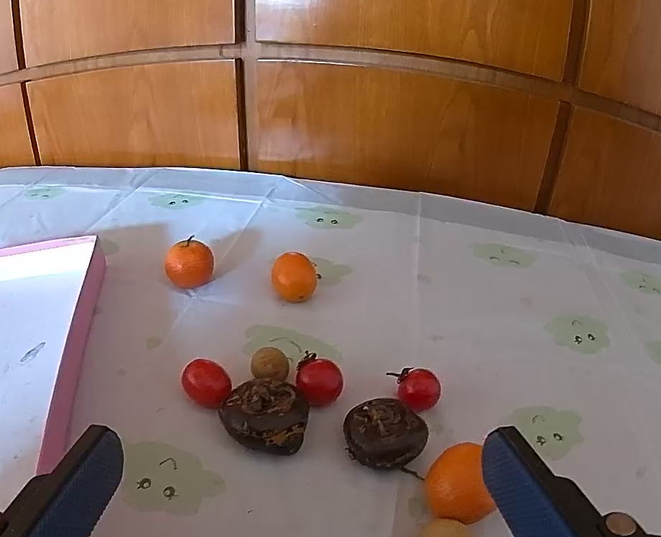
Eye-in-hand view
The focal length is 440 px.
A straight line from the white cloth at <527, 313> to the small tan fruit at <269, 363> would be 22 cm long.
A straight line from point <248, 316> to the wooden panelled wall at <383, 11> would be 34 cm long.
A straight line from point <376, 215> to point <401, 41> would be 19 cm long.
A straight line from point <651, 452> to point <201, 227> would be 43 cm long.
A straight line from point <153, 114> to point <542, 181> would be 49 cm long.
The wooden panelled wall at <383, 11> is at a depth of 41 cm.
